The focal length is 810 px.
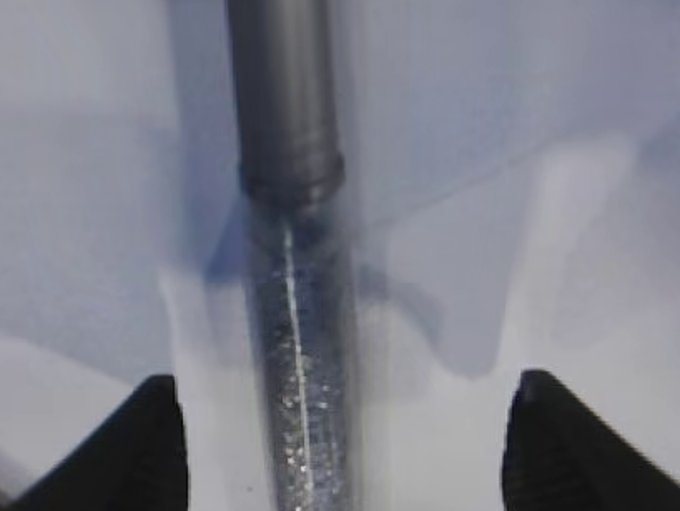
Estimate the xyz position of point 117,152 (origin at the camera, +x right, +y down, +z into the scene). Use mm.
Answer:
(-30, -14, 112)

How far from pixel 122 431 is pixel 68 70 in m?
0.05

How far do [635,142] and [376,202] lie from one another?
0.123ft

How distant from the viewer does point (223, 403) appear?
13.7 cm

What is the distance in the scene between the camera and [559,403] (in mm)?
106

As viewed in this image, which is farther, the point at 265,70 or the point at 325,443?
the point at 325,443

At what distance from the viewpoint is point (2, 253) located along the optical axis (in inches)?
4.72

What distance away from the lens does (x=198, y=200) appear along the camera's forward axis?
0.381 feet

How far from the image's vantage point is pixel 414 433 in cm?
14.4

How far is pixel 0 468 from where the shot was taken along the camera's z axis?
0.471 ft

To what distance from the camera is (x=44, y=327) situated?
0.417 ft

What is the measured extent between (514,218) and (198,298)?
0.05m

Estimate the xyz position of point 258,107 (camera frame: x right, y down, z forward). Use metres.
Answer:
(-0.010, -0.018, 0.099)

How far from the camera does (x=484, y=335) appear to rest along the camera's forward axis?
0.13 metres

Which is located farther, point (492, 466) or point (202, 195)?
point (492, 466)

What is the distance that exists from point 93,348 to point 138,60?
0.160ft

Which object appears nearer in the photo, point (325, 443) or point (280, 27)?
point (280, 27)

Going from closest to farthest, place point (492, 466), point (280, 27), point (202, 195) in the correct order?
point (280, 27) → point (202, 195) → point (492, 466)

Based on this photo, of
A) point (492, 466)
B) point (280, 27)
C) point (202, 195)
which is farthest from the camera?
point (492, 466)

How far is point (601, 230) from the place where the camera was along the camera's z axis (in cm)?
12.2

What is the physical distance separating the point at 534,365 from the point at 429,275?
26 millimetres

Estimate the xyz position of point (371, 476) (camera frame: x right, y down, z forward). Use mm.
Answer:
(6, 40, 150)

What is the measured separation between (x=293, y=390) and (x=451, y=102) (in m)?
0.05
